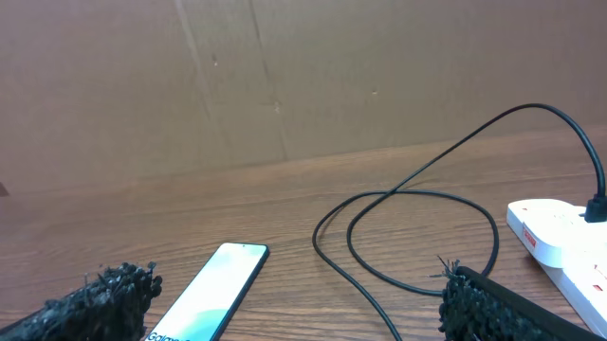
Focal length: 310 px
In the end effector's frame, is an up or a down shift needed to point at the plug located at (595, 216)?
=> Down
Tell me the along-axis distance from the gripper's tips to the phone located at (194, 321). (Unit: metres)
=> 0.149 metres
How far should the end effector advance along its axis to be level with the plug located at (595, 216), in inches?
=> 5.7 inches
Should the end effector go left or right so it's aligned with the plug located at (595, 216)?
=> Right
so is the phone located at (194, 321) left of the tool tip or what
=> Yes
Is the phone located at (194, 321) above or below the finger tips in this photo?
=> Below
